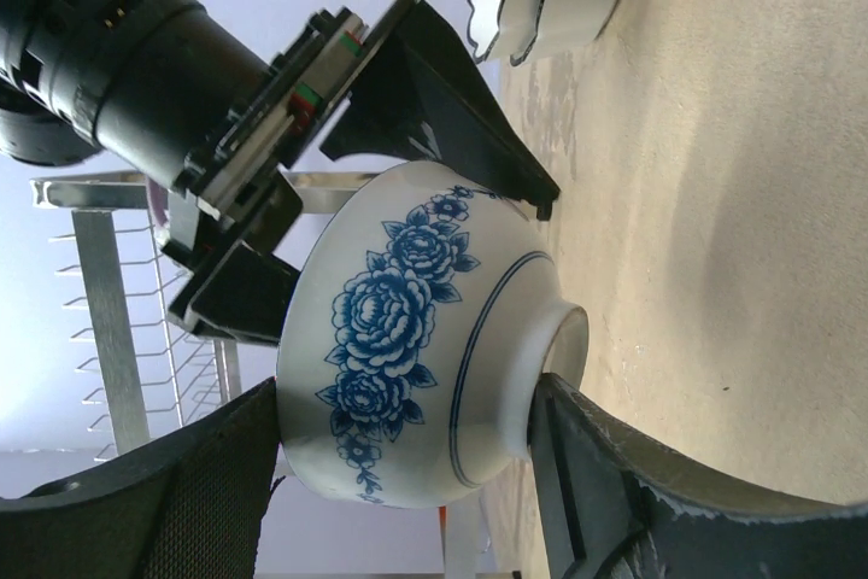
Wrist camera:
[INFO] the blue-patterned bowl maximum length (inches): 3.9
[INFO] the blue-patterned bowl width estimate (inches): 2.8
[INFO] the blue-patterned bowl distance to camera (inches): 5.0
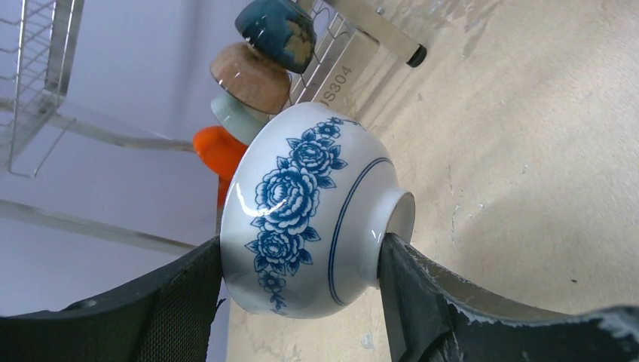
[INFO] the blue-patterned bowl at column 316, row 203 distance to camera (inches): 5.0
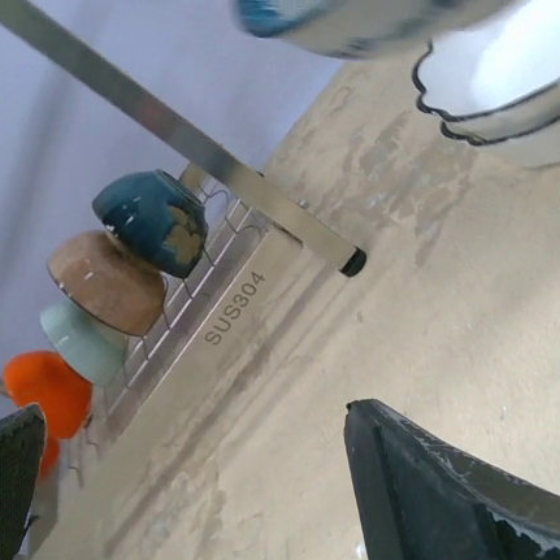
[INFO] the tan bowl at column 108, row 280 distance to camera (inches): 20.9
